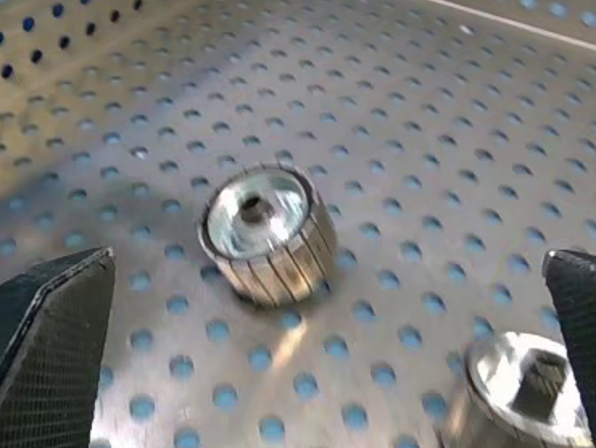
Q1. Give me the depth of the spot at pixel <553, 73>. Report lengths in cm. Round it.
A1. About 28 centimeters.

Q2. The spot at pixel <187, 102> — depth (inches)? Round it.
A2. It's 10 inches away.

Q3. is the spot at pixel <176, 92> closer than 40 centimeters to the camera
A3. Yes

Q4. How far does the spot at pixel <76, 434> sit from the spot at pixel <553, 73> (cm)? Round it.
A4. Somewhere around 26 centimeters.

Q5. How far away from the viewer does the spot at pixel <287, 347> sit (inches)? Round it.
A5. The depth is 7 inches.

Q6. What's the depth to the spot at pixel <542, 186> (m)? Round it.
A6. Depth: 0.23 meters.

